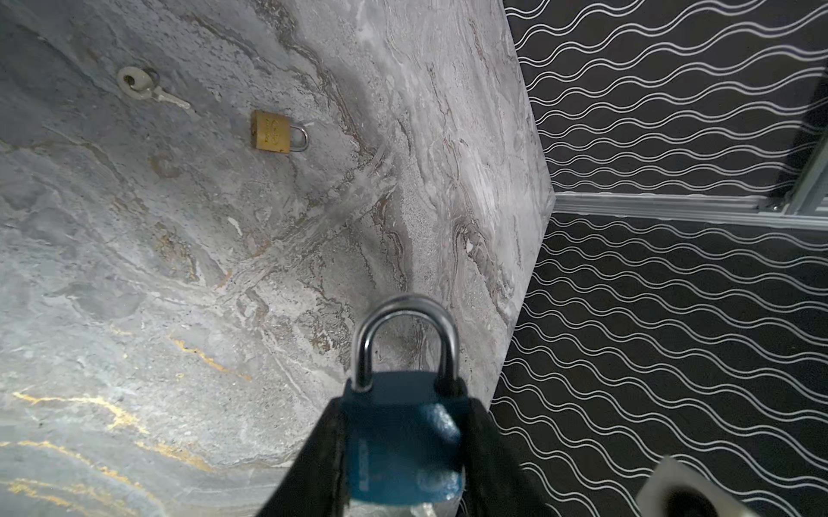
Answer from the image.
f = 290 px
(1) Hey, can you tell me whether the blue padlock near column 406, row 410 is closer to the camera or farther from it than the small brass padlock near column 271, row 126?
Solution: Closer
(2) Toward the small key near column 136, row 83: must the silver steel shackle shift left or right in the frame?
Solution: Left
(3) The blue padlock near column 406, row 410 doesn't move. Which way, right or left, does the small key need to travel in the image to reach it?
Solution: Right
(4) To end up at the small brass padlock near column 271, row 126, should the blue padlock near column 406, row 410 be nudged left or right?
Solution: Left
(5) can you tell me if the small brass padlock near column 271, row 126 is down or up from the blue padlock near column 406, row 410 in the picture?
Solution: Up
(6) Given the blue padlock near column 406, row 410, is the silver steel shackle down or up from it in the picture?
Solution: Up
(7) Camera-relative depth: does the silver steel shackle move closer or farther to get to the small brass padlock near column 271, row 126?
Solution: Farther
(8) Which is it for the silver steel shackle to reach the small key: farther from the camera, or closer to it?
Solution: Farther
